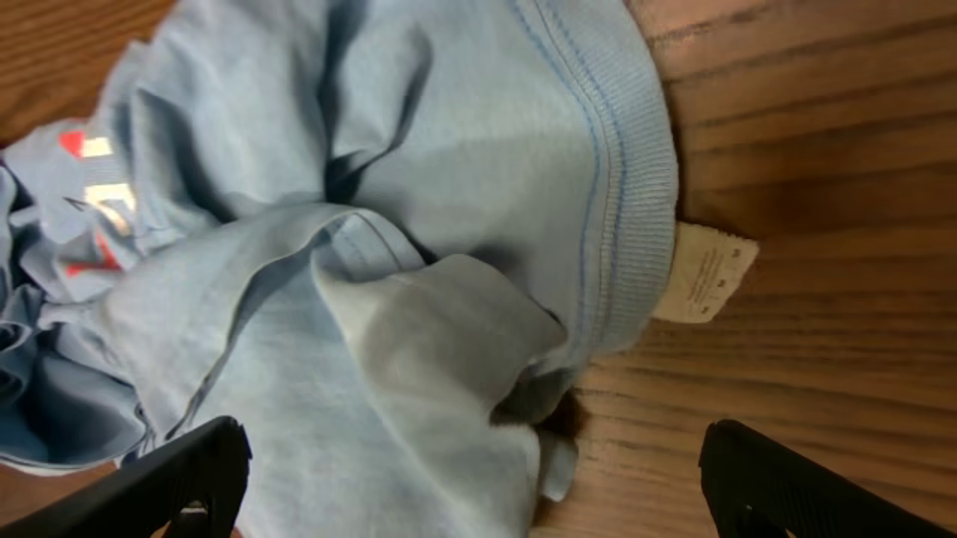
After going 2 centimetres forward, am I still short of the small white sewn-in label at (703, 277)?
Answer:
Yes.
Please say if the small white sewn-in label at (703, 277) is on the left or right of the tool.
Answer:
Right.
